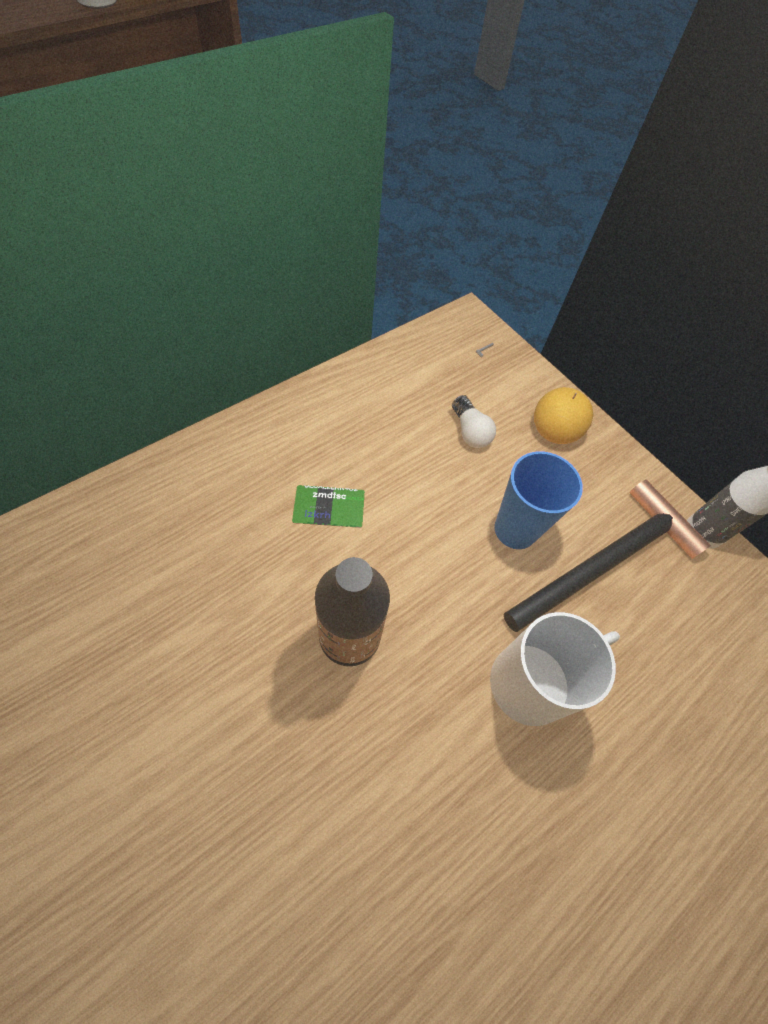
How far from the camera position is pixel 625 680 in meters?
0.59

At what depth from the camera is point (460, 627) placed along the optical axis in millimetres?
606

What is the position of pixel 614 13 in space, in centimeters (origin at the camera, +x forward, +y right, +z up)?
(300.7, 129.0, 279.0)

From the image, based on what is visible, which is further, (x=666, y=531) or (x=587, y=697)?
(x=666, y=531)

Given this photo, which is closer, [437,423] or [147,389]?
[437,423]

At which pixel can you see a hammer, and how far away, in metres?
(612,556), 0.635 metres

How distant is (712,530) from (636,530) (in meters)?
0.09

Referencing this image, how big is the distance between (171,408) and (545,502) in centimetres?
74.7

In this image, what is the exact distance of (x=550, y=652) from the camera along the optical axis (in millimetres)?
589

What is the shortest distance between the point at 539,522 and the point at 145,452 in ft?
1.61

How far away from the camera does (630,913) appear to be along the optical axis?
0.49m

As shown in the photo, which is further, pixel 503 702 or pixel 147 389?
pixel 147 389

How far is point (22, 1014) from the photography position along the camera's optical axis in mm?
427

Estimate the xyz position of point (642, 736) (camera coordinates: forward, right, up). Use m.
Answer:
(0.564, 0.271, -0.236)

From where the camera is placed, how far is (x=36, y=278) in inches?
28.21

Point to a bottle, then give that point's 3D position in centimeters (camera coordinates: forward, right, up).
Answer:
(351, 611), at (45.5, -2.8, -8.4)

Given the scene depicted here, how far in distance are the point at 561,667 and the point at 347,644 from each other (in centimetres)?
24.9

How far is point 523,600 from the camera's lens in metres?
0.61

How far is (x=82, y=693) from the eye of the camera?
1.784 feet
